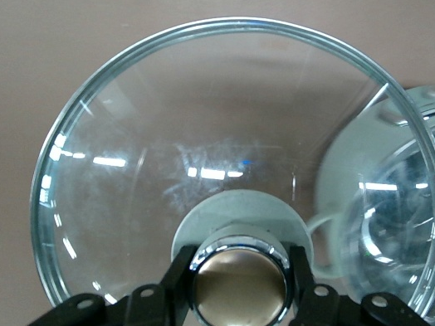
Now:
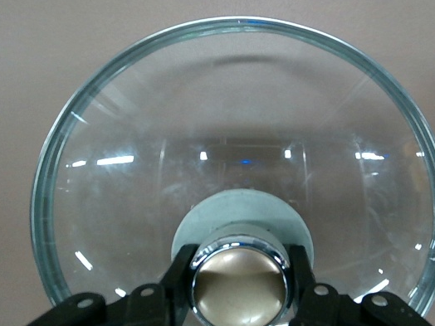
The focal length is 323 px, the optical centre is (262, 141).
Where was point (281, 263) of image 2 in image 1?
moved
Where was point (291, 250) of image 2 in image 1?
on the gripper
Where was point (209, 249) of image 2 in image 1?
moved
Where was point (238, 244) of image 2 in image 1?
moved
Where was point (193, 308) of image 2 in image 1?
moved
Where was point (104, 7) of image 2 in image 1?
[36, 45]
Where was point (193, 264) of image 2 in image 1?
moved
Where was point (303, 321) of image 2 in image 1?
on the gripper
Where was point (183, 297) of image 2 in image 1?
on the gripper
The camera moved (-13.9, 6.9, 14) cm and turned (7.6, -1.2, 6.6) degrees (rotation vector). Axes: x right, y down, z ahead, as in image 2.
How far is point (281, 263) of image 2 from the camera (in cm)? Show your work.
Same point in image 1: it moved, so can't triangulate
Estimated depth ~ 13.2 cm
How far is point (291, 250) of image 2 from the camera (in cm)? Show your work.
Same point in image 1: it moves with the camera, so can't triangulate
Estimated depth ~ 15.3 cm
